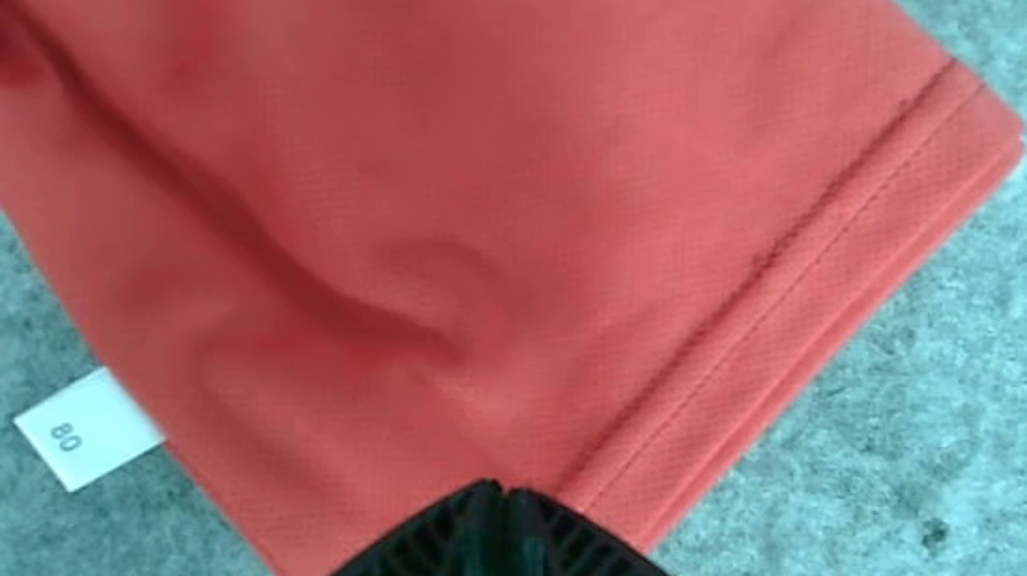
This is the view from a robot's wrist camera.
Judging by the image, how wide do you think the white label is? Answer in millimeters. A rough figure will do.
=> Close to 21 mm.
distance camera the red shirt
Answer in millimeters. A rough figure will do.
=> Close to 160 mm.
